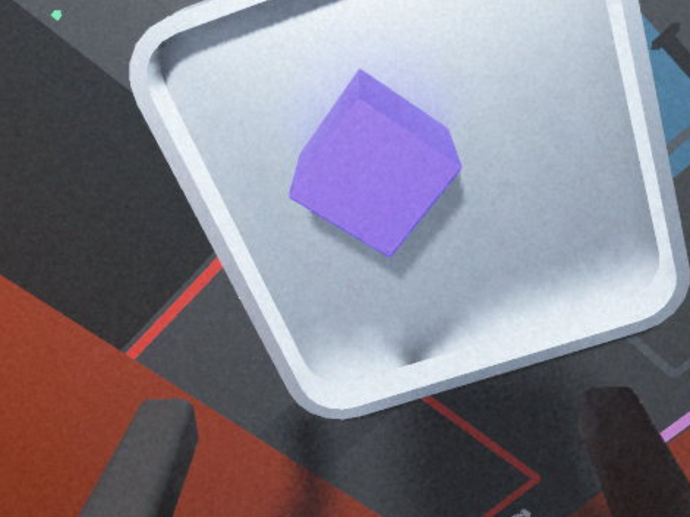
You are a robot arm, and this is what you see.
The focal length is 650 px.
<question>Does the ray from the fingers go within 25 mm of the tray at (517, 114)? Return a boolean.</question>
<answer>false</answer>
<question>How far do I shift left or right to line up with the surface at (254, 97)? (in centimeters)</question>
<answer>left by 4.1 cm</answer>
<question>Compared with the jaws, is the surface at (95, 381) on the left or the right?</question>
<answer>left</answer>
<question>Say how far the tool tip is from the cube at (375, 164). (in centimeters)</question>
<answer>approx. 7.9 cm</answer>
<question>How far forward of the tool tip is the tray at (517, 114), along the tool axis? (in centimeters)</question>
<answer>approx. 11.3 cm</answer>
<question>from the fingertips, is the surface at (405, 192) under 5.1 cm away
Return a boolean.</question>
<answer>false</answer>
